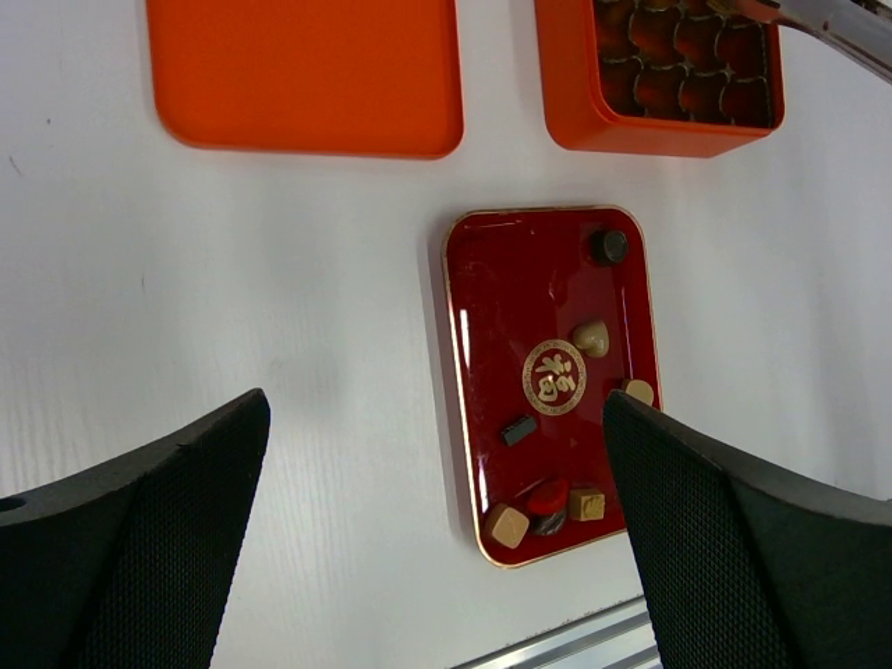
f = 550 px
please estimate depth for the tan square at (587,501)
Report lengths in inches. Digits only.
15.5

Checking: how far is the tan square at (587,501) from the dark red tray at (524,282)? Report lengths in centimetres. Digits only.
16.3

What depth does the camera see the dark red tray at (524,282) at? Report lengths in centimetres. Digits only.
39.0

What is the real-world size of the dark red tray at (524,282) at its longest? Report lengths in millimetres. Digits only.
240

